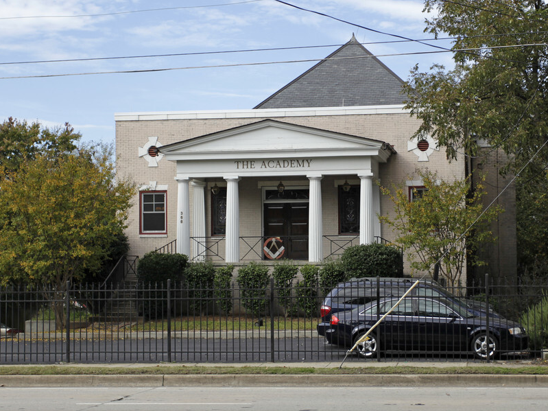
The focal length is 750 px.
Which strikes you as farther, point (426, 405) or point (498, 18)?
point (498, 18)

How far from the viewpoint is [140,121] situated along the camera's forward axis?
31.5m

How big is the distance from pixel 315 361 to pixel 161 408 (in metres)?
5.39

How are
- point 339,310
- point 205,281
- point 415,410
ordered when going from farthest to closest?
point 205,281 → point 339,310 → point 415,410

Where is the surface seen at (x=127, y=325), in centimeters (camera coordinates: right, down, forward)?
(-489, 401, 2533)

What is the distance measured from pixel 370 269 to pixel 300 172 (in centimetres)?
480

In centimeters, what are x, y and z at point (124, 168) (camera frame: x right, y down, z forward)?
(-619, -154, 3146)

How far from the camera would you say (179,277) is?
28.1 m

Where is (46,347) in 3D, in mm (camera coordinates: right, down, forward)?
(-6315, 3945, 21199)

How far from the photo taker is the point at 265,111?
3017 centimetres

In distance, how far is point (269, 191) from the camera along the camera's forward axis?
30972 millimetres

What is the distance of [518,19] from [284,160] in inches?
399

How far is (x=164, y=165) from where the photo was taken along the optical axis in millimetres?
31465

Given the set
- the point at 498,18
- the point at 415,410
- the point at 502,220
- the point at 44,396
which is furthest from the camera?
the point at 502,220

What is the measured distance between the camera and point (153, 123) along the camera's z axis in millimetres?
31417

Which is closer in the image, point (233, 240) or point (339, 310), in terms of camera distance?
point (339, 310)

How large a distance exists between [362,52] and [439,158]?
948 centimetres

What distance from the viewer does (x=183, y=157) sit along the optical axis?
28.7m

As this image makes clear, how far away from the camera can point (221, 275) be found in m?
27.0

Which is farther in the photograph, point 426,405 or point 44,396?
point 44,396

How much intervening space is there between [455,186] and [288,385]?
1328cm

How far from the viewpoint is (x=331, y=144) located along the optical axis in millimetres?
27493

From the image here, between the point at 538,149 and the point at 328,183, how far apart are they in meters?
9.88
